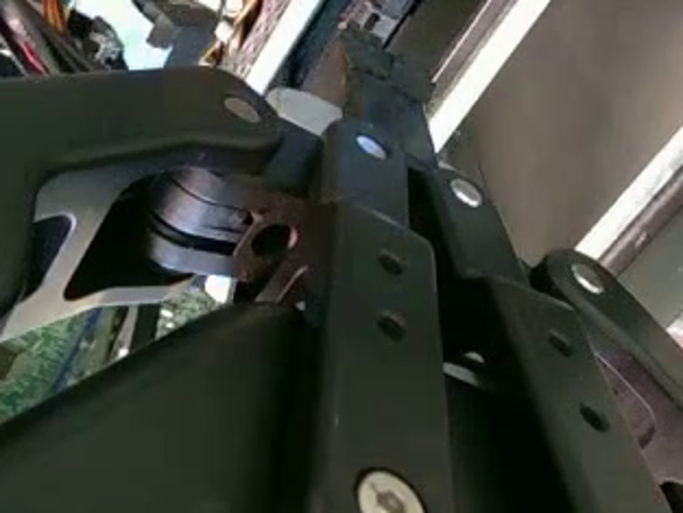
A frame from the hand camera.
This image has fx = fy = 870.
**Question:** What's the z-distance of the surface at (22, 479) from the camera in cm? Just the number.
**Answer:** 6.2

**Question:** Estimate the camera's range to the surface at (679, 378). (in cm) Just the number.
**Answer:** 10.8

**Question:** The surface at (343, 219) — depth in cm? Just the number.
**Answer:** 9.6

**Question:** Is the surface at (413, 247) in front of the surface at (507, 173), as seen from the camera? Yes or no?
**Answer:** yes

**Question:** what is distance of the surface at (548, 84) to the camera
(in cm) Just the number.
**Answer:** 28.3

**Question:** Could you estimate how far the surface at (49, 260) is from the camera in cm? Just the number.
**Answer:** 9.5

